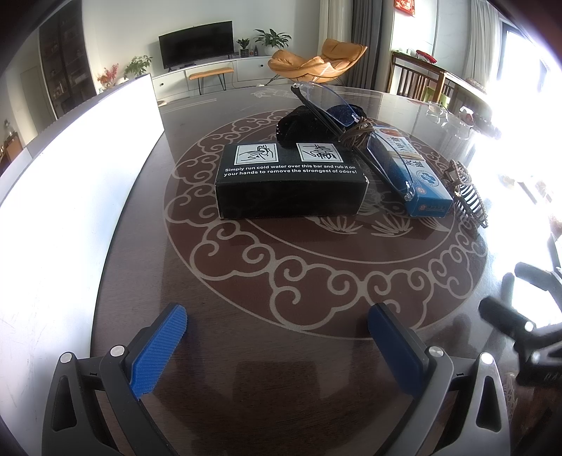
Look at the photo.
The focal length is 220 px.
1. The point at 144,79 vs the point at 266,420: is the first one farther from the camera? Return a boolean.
True
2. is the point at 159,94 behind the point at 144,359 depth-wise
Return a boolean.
True
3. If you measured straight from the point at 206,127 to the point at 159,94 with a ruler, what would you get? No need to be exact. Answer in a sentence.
The point at 206,127 and the point at 159,94 sit about 107 inches from each other.
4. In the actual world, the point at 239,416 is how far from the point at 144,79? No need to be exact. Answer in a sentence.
The estimated distance from the point at 144,79 to the point at 239,416 is 14 inches.
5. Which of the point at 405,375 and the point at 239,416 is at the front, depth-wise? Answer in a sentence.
When the point at 405,375 and the point at 239,416 are compared by distance to the camera, the closer is the point at 405,375.
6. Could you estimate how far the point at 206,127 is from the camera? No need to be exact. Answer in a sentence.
From where the picture was taken, the point at 206,127 is about 11 inches away.
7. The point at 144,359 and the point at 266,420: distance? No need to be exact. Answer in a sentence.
The 3D distance between the point at 144,359 and the point at 266,420 comes to 3 inches.
